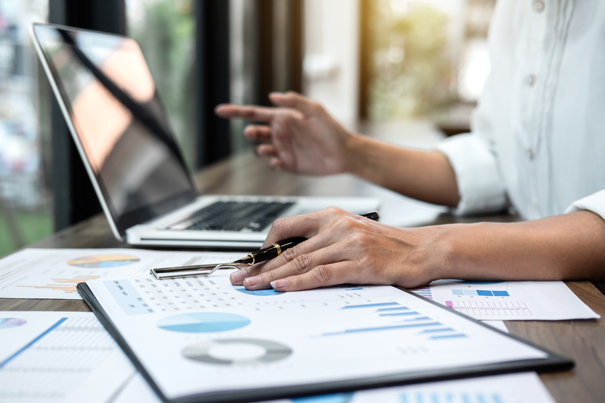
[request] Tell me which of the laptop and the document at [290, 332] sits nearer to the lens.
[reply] The document
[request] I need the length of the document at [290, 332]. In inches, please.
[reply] About 11.5 in
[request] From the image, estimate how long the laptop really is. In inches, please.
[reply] About 12.3 in
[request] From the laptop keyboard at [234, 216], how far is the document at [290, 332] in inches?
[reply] About 12.4 in
